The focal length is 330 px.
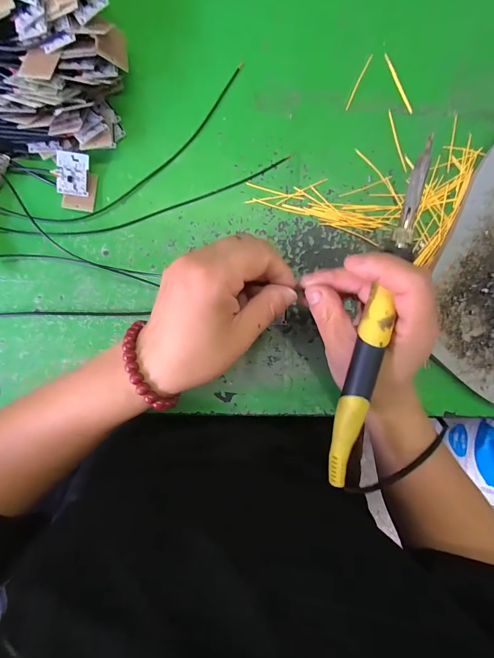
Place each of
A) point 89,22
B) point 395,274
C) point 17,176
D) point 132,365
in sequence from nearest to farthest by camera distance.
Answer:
point 395,274, point 132,365, point 89,22, point 17,176

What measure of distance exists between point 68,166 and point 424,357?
11.92 inches

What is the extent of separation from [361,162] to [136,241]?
0.215m

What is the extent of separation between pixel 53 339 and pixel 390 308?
0.269 meters

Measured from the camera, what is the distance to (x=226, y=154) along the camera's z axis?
286 mm

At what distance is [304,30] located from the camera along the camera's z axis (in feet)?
0.936

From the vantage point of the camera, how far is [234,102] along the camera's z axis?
28.3 cm

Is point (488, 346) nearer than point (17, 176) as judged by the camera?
No

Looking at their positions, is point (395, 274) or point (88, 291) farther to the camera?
point (88, 291)

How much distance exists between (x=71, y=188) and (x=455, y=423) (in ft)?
3.098

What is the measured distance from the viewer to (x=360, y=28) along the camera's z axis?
288mm

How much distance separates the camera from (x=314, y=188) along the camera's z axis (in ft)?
0.963

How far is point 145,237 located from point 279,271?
0.139 m

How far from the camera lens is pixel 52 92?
234 millimetres

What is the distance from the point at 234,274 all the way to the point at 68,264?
0.174m

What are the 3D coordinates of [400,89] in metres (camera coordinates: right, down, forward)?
(0.139, -0.217, 0.295)

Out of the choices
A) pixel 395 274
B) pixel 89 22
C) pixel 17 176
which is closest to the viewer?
pixel 395 274

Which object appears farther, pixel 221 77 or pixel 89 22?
pixel 221 77

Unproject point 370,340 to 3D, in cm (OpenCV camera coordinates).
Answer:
(7.2, 0.7, 19.0)

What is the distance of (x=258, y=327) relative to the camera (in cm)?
21.0

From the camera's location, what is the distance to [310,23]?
0.285m

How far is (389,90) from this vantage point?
29.5 centimetres

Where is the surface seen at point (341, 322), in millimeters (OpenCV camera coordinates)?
(61, -4, 210)
